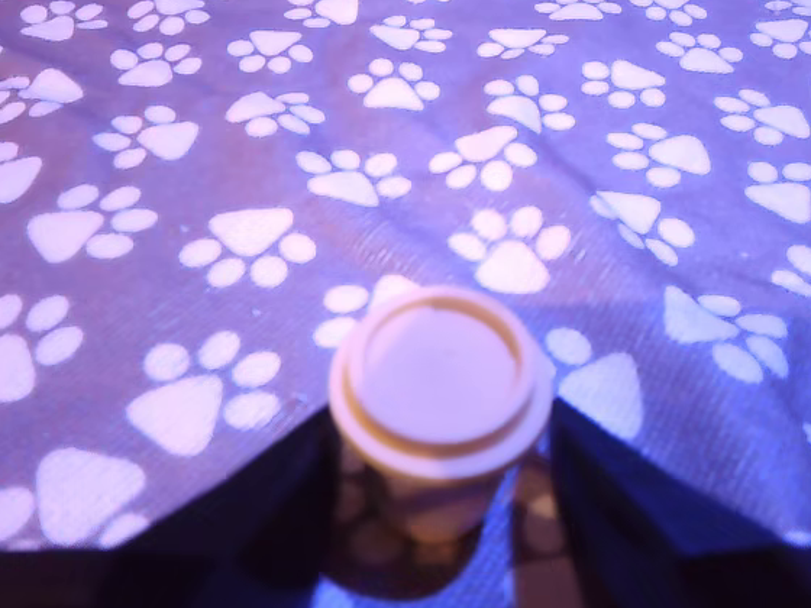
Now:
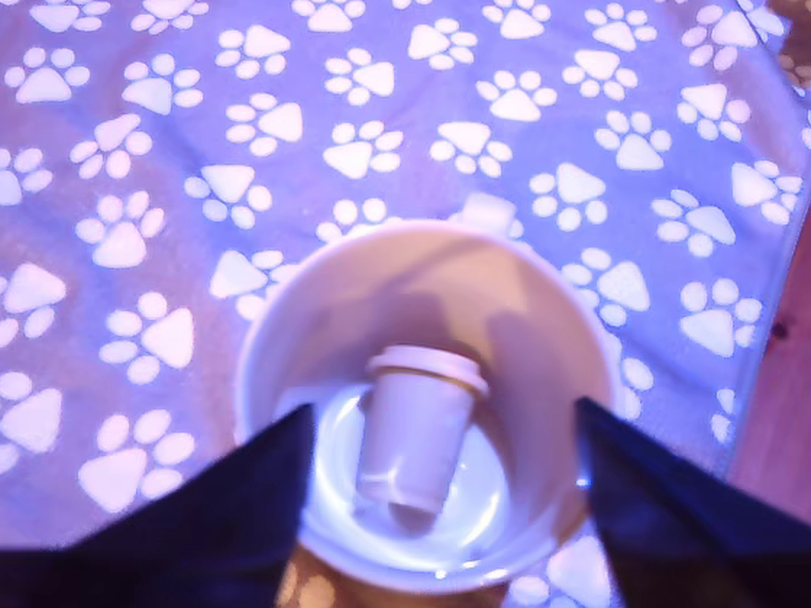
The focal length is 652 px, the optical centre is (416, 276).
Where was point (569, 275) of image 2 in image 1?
out of view
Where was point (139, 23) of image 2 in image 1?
[487, 51]
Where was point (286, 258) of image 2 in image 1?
[745, 306]
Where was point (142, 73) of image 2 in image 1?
[507, 90]
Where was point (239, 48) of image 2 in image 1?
[606, 80]
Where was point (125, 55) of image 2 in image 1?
[478, 76]
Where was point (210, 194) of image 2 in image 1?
[618, 219]
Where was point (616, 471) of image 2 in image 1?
on the gripper
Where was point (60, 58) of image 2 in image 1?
[408, 71]
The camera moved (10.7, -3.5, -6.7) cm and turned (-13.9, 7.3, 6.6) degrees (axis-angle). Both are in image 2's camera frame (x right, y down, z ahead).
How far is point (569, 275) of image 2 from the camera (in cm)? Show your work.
In image 1: out of view, so can't triangulate
Depth ≈ 24.5 cm
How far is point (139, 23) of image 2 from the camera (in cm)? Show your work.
In image 1: (487, 51)
Lens distortion: small
Corrected for the turn = (487, 51) rotated by (13.9, -7.3, -6.6) degrees = (368, -148)
Disparity in x = 368 − 139 = 229 px
Pixels from centre = 368 − 416 = -48 px
Depth = (focal length × move right − pixels from centre × move ahead) ÷ disparity = (652 × 10.7 − (-48) × (-6.7)) ÷ 229 = (6976.4 − 321.6) ÷ 229 = 6654.8 ÷ 229 = 29.1 cm
